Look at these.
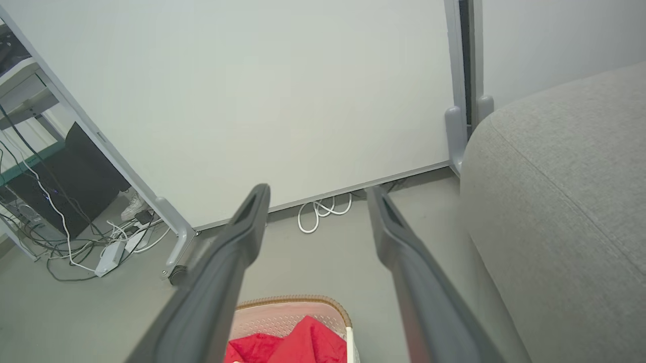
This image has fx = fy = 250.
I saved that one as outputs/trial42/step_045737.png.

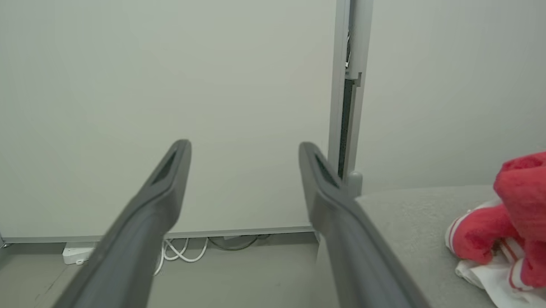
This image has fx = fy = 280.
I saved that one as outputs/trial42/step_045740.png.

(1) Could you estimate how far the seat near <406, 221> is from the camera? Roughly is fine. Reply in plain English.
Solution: Looking through the camera, the seat near <406, 221> is about 15 inches away.
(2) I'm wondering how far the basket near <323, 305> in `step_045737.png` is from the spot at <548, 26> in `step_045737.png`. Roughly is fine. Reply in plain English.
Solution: The actual distance between the spot at <548, 26> in `step_045737.png` and the basket near <323, 305> in `step_045737.png` is close to 30 inches.
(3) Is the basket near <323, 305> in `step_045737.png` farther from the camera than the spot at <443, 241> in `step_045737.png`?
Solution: No.
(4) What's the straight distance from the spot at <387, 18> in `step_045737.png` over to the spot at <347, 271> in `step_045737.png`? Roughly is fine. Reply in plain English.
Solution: The Euclidean distance from the spot at <387, 18> in `step_045737.png` to the spot at <347, 271> in `step_045737.png` measures 24 inches.
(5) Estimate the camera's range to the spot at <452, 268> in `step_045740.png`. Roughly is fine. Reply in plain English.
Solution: The distance between the camera and the spot at <452, 268> in `step_045740.png` comes out to 12 inches.
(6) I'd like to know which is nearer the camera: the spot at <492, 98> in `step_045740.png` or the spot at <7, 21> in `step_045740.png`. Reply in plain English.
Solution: Of the two, the spot at <492, 98> in `step_045740.png` and the spot at <7, 21> in `step_045740.png`, the one nearest the camera is the spot at <7, 21> in `step_045740.png`.
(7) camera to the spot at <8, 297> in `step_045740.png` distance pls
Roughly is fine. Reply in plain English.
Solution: The camera sees the spot at <8, 297> in `step_045740.png` at a depth of 25 inches.
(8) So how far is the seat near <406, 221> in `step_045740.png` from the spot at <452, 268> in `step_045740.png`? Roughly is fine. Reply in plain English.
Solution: The 3D distance between the seat near <406, 221> in `step_045740.png` and the spot at <452, 268> in `step_045740.png` comes to 3 inches.
